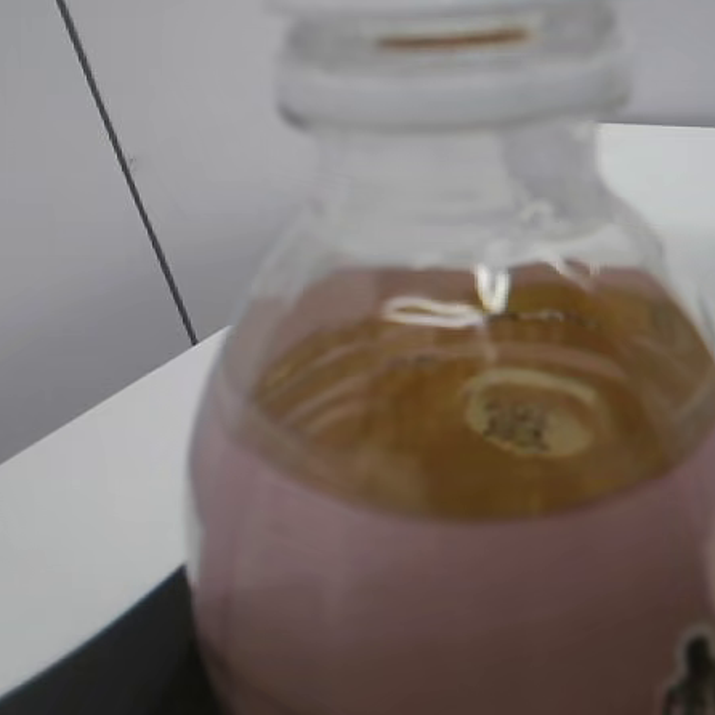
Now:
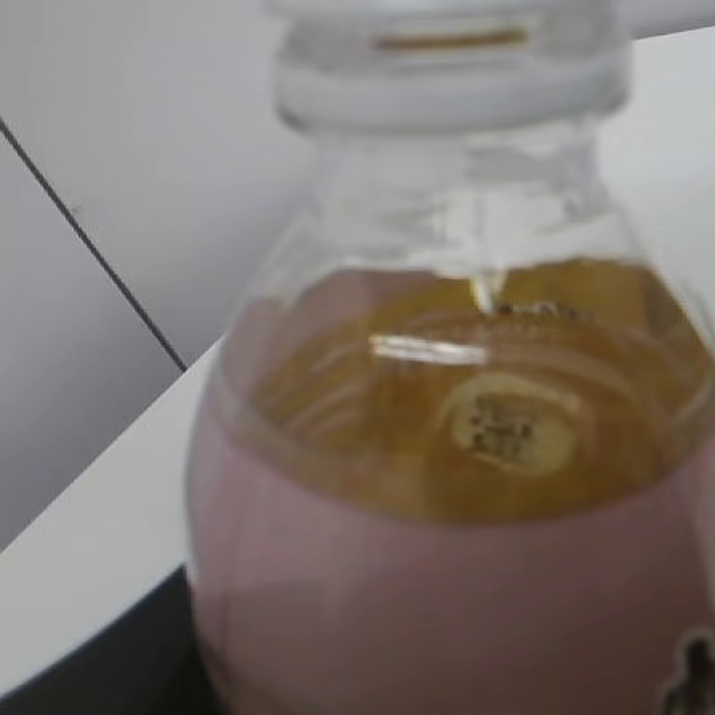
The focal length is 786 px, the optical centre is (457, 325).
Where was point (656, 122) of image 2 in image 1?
out of view
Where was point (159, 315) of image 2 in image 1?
[186, 286]
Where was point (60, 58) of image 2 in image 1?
[157, 18]
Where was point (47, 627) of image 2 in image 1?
[6, 563]
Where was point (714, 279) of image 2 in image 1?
out of view
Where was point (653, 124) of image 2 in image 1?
[713, 210]
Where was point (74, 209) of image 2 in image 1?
[133, 164]
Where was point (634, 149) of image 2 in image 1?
[690, 230]
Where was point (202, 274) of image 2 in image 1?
[238, 258]
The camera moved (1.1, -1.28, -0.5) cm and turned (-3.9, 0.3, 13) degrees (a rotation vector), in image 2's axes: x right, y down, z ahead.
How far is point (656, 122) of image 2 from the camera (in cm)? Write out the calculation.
Match in image 1: out of view, so can't triangulate
Estimated depth ≈ 48.0 cm
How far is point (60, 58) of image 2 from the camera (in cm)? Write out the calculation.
Match in image 1: (157, 18)
Lens distortion: small
Without the rotation = (157, 18) rotated by (3.9, -0.3, -13) degrees = (75, 33)
Disparity in y = 33 − 58 = -25 px
Pixels from centre = 33 − 325 = -292 px
Depth = (focal length × move down − pixels from centre × move ahead) / disparity = (786 × (-1.28) − (-292) × (-0.5)) / (-25) = (-1006.08 − 146) / (-25) = -1152.08 / (-25) = 46.1 cm
